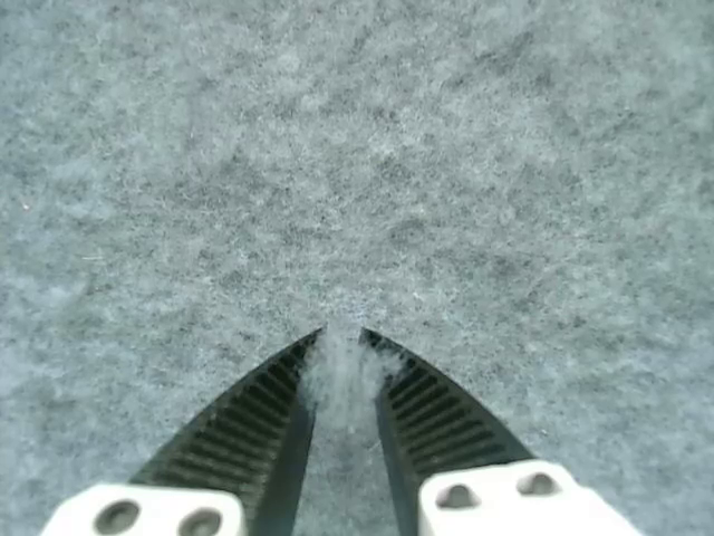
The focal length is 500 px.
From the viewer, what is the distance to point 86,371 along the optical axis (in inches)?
5.51

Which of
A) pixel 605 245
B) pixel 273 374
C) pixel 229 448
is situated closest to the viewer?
pixel 229 448

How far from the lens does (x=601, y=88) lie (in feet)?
0.45

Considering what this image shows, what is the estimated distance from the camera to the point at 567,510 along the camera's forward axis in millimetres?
69

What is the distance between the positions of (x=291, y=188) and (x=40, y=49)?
87mm

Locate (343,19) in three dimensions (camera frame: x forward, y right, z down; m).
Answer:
(0.144, -0.004, -0.070)

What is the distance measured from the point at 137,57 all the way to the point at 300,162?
0.189 ft

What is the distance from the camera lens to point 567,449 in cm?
13.0

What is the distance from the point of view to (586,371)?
13.1 cm

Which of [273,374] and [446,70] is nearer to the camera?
[273,374]

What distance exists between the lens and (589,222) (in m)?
0.14

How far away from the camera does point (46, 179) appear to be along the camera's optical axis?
146 mm

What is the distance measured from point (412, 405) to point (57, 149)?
0.406 feet

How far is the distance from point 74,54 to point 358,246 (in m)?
0.10

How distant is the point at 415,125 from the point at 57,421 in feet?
0.42

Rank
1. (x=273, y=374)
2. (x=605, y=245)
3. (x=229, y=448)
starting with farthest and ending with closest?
(x=605, y=245) > (x=273, y=374) > (x=229, y=448)

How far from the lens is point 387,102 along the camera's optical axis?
141 mm

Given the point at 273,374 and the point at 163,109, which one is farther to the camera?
the point at 163,109

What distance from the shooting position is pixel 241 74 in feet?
0.47

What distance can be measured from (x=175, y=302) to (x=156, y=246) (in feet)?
0.06

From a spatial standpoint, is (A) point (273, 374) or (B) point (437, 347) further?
(B) point (437, 347)

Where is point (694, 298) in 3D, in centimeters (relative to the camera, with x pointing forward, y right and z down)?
(13.1, 8.8, 0.8)

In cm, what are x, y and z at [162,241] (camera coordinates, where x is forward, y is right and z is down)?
(14.2, -5.5, -0.7)
